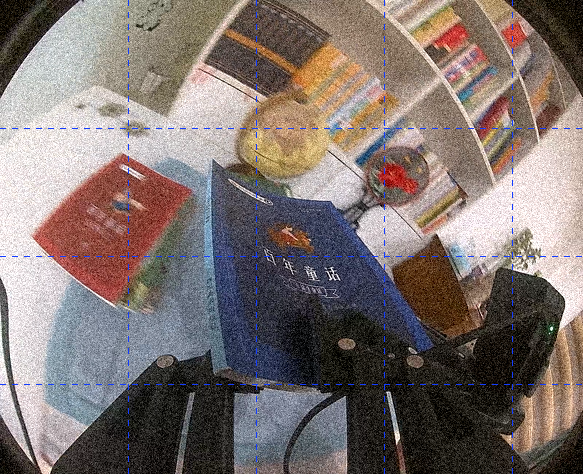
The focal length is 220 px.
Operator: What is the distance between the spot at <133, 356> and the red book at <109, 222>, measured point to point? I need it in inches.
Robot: about 6.7 inches
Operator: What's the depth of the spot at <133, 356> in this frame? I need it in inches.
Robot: about 7.8 inches
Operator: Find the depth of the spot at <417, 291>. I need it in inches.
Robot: about 29.8 inches
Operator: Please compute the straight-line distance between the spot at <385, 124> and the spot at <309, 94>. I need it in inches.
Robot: about 8.5 inches
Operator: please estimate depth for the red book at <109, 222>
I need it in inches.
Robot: about 8.6 inches
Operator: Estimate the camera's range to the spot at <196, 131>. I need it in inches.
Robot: about 20.4 inches
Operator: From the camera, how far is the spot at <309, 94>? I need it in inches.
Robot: about 19.2 inches
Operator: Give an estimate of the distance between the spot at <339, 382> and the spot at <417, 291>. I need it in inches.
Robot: about 33.4 inches
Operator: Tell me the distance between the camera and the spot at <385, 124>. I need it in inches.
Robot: about 19.6 inches
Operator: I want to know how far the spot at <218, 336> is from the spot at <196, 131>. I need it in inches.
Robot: about 23.6 inches
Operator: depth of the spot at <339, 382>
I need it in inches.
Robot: about 2.7 inches
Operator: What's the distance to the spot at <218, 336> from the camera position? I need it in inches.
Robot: about 3.1 inches
